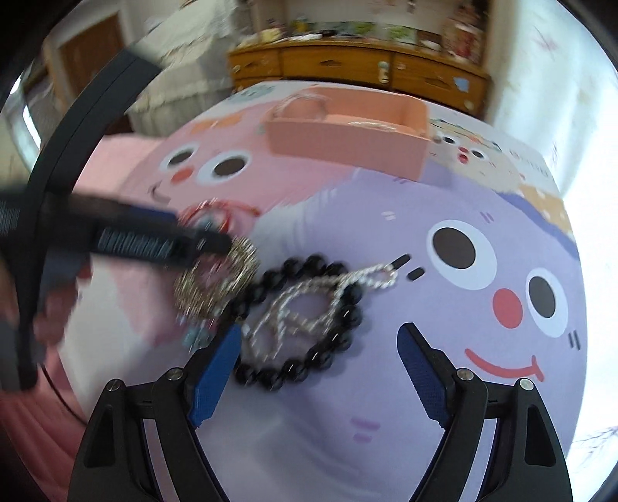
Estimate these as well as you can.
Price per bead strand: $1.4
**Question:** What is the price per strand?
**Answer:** The price is $1.4 per strand.

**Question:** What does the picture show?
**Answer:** A gripper is positioned over beaded jewelry on a table covered with cartoon faces, with a pink box behind.

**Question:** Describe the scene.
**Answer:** A table with a colorful cartoon-face cover holds several pieces of beaded jewelry and a pink open box. Black gripper fingers with blue pads frame the foreground, and another dark device with a hand near it is on the left. A wooden dresser with assorted items on top stands in the background.

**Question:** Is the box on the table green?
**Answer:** No, the box is pink.

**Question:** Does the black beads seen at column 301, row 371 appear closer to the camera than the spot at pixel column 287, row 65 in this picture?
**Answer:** Yes

